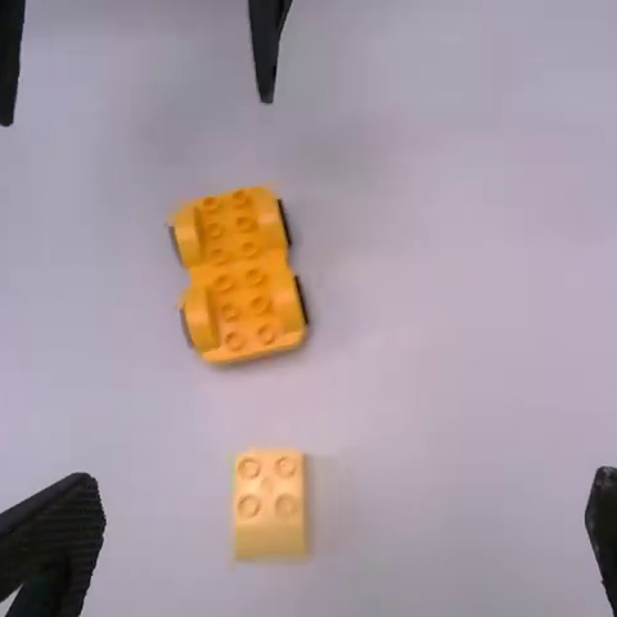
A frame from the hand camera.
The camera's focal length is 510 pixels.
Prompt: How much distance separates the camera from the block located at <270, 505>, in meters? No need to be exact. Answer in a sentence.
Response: Seen from the camera, the block located at <270, 505> lies at a depth of 0.22 m.

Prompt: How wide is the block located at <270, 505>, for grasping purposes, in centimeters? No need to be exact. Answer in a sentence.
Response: The block located at <270, 505> is roughly 3 cm across.

